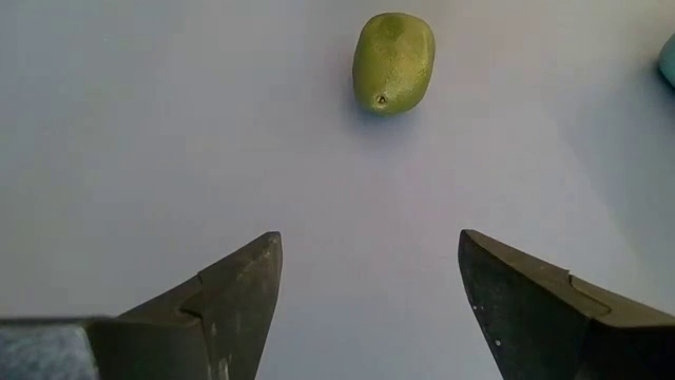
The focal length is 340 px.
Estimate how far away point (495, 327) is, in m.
0.089
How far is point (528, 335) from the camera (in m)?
0.074
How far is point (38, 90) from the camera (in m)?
0.228
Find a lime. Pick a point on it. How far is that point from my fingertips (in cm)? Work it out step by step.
Where the fingertips would meet: pixel (371, 249), depth ≈ 10.9 cm
Lime: pixel (392, 61), depth ≈ 19.8 cm
Forward = object depth − fingertip depth = 19.8 − 10.9 = 8.9 cm
Right of the fingertips ≈ 2.1 cm
Down from the fingertips ≈ -9.3 cm
Straight-line distance = √(forward² + right² + down²) = √(8.9² + 2.1² + (-9.3)²) = 13.0 cm
